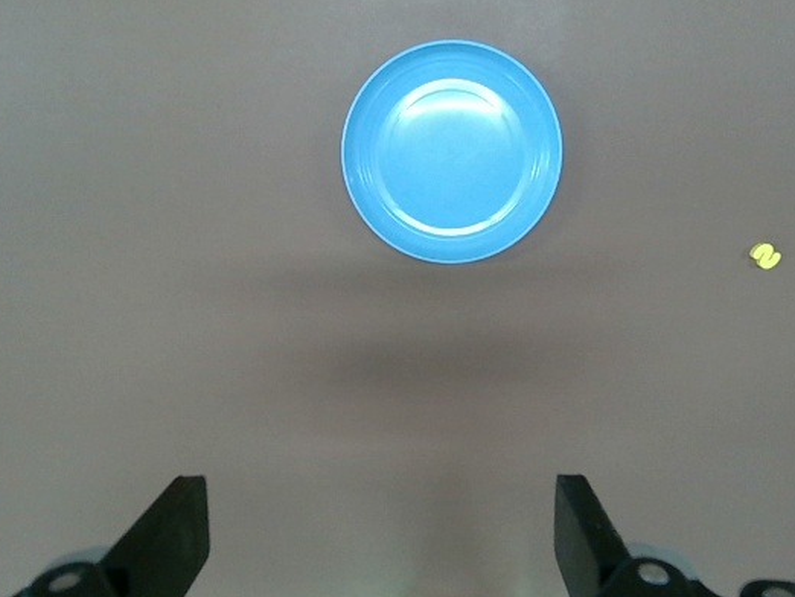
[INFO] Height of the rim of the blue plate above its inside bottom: 1.8 cm
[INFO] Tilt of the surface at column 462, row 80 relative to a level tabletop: 9 degrees
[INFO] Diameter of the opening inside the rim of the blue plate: 18.4 cm
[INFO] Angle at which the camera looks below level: 73 degrees
